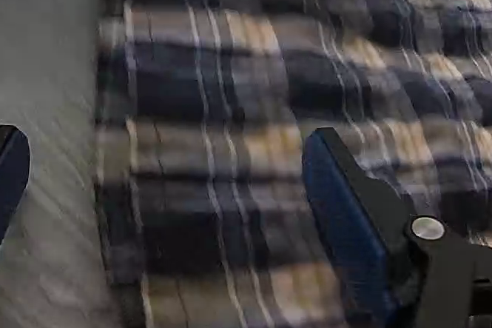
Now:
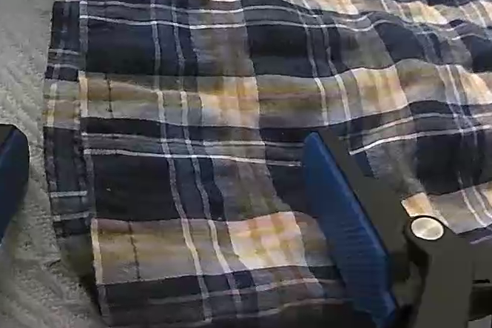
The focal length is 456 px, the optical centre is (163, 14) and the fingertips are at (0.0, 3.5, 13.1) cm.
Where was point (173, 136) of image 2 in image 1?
[220, 189]
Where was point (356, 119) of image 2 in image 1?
[388, 165]
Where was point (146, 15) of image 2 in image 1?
[192, 63]
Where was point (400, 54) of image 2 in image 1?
[423, 109]
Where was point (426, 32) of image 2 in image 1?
[444, 88]
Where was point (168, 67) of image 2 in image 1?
[215, 117]
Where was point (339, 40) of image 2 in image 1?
[370, 94]
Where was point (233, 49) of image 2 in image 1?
[275, 100]
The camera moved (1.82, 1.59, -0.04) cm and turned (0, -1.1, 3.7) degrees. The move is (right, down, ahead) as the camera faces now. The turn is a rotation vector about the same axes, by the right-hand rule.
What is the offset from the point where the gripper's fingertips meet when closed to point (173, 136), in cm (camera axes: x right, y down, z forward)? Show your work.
Match in image 1: (220, 189)
Lens distortion: significant, but it mostly cancels in the depth
Without the rotation = (220, 189) rotated by (0, 1.1, -3.7) degrees = (240, 185)
Disparity in x = 240 − 173 = 67 px
Pixels from centre = 240 − 163 = 77 px
Depth = (focal length × move right − pixels from centre × move ahead) ÷ disparity = (456 × 1.82 − 77 × (-0.04)) ÷ 67 = (829.92 − (-3.08)) ÷ 67 = 833 ÷ 67 = 12.4 cm
Right of the camera = (x − centre x) × depth ÷ focal length = (173 − 163) × 12.4 ÷ 456 = 0.3 cm
Down from the camera = (y − centre y) × depth ÷ focal length = (136 − 14) × 12.4 ÷ 456 = 3.3 cm
Offset = (right, down, depth) − fingertips = (0.3, 3.3, 12.4) − (0.0, 3.5, 13.1) = (0.3, -0.2, -0.7) cm
Between the fingers? yes
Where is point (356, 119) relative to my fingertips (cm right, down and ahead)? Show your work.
Match in image 1: (388, 165)
Lens distortion: too large to triangulate
Estimated depth ≈ 13.8 cm
Right of the camera ≈ 6.4 cm
Down from the camera ≈ 3.5 cm
Offset = (right, down, depth) − fingertips = (6.4, 3.5, 13.8) − (0.0, 3.5, 13.1) = (6.4, 0.0, 0.7) cm
Between the fingers? no
